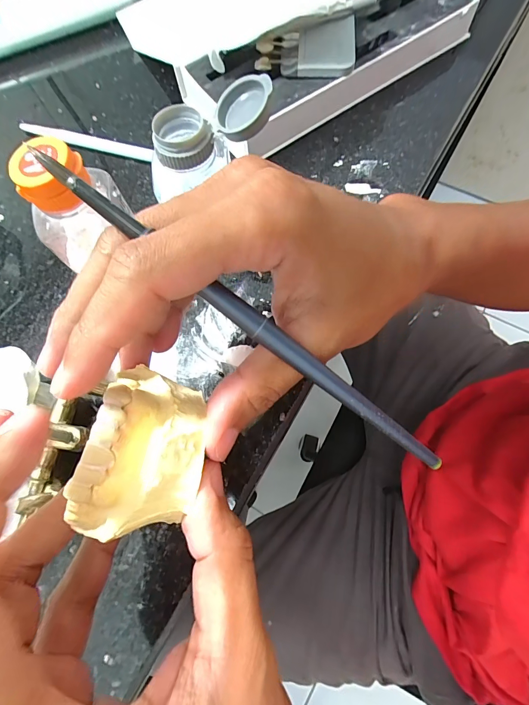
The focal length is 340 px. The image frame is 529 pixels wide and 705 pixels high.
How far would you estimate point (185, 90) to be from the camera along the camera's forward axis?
0.830ft

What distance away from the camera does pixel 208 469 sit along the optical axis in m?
0.12

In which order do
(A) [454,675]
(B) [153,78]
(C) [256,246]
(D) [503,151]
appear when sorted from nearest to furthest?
1. (C) [256,246]
2. (B) [153,78]
3. (A) [454,675]
4. (D) [503,151]

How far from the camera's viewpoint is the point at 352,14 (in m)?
0.23

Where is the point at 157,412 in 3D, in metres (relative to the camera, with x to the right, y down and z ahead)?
(-0.037, 0.021, 0.118)

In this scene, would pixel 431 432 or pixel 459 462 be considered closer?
pixel 459 462

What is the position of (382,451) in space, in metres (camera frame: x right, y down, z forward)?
(0.150, 0.126, 0.434)

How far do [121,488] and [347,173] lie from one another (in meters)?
0.23

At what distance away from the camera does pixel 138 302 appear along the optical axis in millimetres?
91

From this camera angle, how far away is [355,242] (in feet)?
0.38

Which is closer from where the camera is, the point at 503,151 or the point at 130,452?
the point at 130,452

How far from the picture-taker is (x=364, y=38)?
0.794ft

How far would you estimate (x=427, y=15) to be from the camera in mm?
240

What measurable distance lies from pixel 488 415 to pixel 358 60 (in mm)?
327

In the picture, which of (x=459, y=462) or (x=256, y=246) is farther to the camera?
(x=459, y=462)

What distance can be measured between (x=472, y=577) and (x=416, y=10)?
17.38 inches

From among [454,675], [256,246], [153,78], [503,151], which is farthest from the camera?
[503,151]

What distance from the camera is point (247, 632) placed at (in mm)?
98

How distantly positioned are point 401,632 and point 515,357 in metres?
0.32

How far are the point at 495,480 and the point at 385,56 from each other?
33.8 cm

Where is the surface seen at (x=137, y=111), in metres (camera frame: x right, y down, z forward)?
(-0.097, -0.185, 0.261)

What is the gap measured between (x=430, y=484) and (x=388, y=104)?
33.1 cm

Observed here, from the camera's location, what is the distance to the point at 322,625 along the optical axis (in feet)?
1.18
